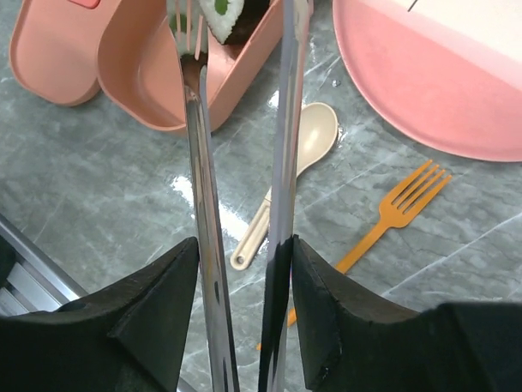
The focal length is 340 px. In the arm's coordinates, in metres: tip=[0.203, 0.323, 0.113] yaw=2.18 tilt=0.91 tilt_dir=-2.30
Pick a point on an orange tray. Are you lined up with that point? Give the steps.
Orange tray: at (137, 62)
Spot straight below the gripper: (288, 229)
Offset right in the picture: about -0.119 m
Offset up in the picture: about 0.130 m
Picture right, in the arm's axes = (cos(yaw), sin(yaw)) = (cos(2.18), sin(2.18)) = (-0.572, 0.820)
Picture up, in the arm's axes = (-sin(yaw), cos(yaw)) = (-0.820, -0.572)
Move = offset right * picture right + offset up * picture up = -0.119 * (-0.572, 0.820) + 0.130 * (-0.820, -0.572) = (-0.039, -0.172) m
Goal = tip + move = (0.203, 0.323) + (-0.039, -0.172) = (0.164, 0.151) m
Distance to move = sqrt((-0.039)^2 + (-0.172)^2) = 0.176 m
Lined up (within 0.02 m)? 0.176 >= 0.02, so no
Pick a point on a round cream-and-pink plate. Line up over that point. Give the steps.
Round cream-and-pink plate: at (435, 64)
Spot straight below the gripper: (288, 229)
Offset right in the picture: about 0.097 m
Offset up in the picture: about 0.108 m
Picture right, in the arm's axes = (cos(yaw), sin(yaw)) = (cos(2.18), sin(2.18)) = (-0.572, 0.820)
Picture up, in the arm's axes = (-sin(yaw), cos(yaw)) = (-0.820, -0.572)
Move = offset right * picture right + offset up * picture up = 0.097 * (-0.572, 0.820) + 0.108 * (-0.820, -0.572) = (-0.144, 0.018) m
Goal = tip + move = (0.203, 0.323) + (-0.144, 0.018) = (0.059, 0.341) m
Distance to move = sqrt((-0.144)^2 + 0.018^2) = 0.145 m
Lined up before the move (within 0.02 m)? 0.145 >= 0.02, so no
